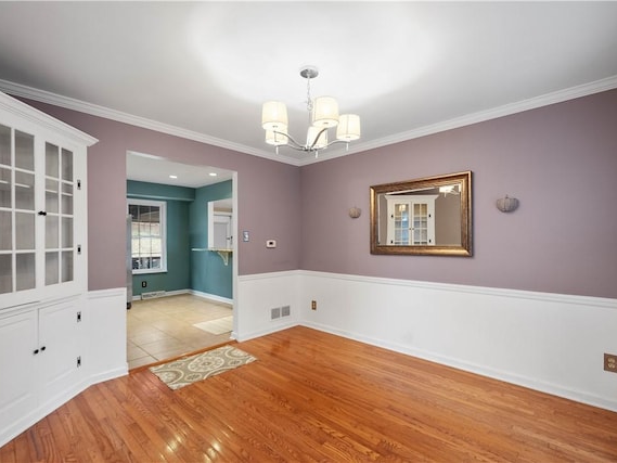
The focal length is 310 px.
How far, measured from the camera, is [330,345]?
3995 millimetres

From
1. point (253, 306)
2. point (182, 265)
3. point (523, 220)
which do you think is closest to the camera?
point (523, 220)

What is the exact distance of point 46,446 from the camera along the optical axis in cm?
207

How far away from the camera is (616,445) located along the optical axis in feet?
6.93

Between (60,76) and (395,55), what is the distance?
2.56 m

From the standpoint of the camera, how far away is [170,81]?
2.51 meters

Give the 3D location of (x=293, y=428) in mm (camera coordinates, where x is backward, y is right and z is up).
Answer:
(-2282, -112, -1451)

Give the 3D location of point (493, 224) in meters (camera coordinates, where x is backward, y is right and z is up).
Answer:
(-3.14, 1.87, 0.06)

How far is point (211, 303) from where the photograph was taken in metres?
6.57

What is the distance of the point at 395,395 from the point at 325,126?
2352 millimetres

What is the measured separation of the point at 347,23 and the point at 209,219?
19.2 ft

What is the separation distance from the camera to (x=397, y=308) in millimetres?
3818

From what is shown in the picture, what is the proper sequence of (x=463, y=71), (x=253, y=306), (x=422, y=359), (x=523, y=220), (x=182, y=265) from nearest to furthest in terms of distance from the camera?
(x=463, y=71), (x=523, y=220), (x=422, y=359), (x=253, y=306), (x=182, y=265)

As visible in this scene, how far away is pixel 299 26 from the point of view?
1864mm

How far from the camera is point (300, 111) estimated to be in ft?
10.1

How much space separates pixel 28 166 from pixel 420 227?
12.1ft

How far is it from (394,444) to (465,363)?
1.57 meters

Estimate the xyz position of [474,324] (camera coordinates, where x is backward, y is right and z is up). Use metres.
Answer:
(-3.24, 1.72, -0.97)

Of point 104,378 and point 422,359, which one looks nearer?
point 104,378

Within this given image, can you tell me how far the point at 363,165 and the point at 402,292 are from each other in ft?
5.67

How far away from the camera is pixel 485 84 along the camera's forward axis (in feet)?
8.51

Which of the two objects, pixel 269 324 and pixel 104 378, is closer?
pixel 104 378

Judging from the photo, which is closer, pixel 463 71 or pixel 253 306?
pixel 463 71
